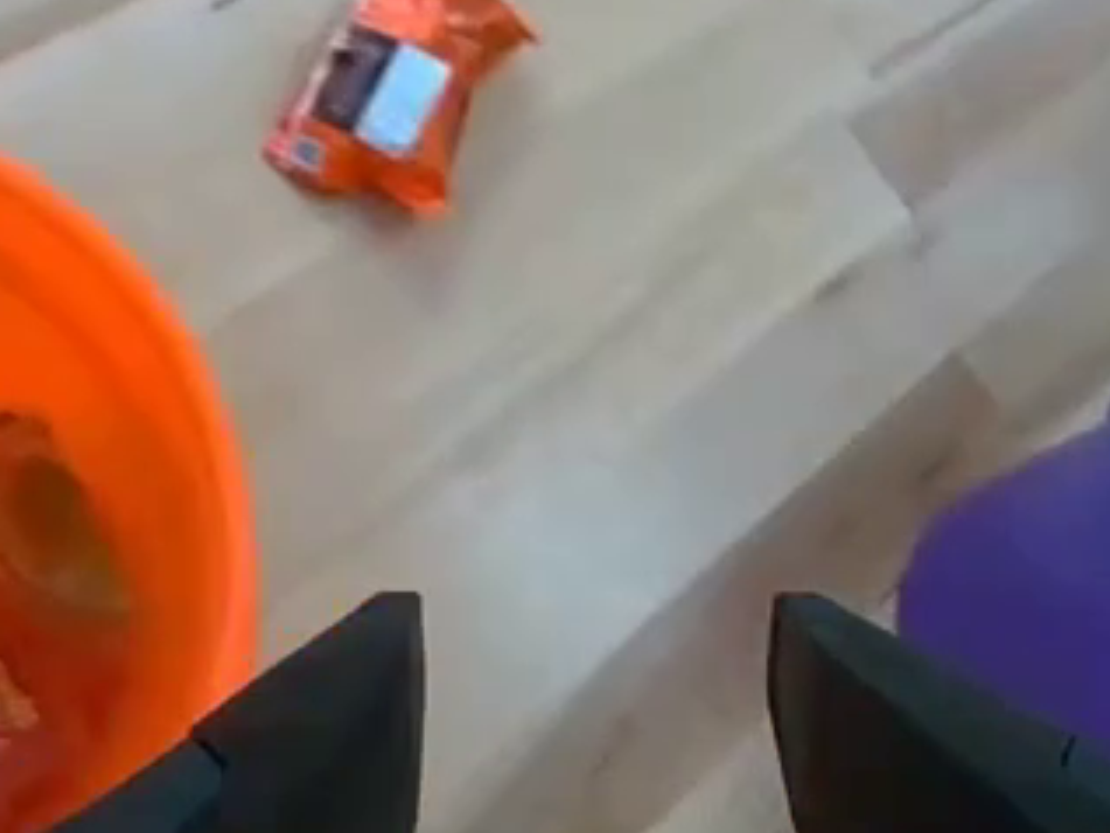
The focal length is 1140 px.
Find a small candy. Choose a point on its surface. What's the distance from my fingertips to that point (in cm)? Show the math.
Where the fingertips would meet: pixel (613, 652), depth: about 11.0 cm
Small candy: pixel (365, 134), depth: about 30.0 cm
Forward = object depth - fingertip depth = 30.0 - 11.0 = 19.0 cm
Right of the fingertips: about -4.8 cm
Down from the fingertips: about -10.4 cm
Total distance = sqrt(forward^2 + right^2 + down^2) = sqrt(19.0^2 + (-4.8)^2 + (-10.4)^2) = 22.2 cm
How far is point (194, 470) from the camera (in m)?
0.181
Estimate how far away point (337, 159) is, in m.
0.304
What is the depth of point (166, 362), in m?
0.181
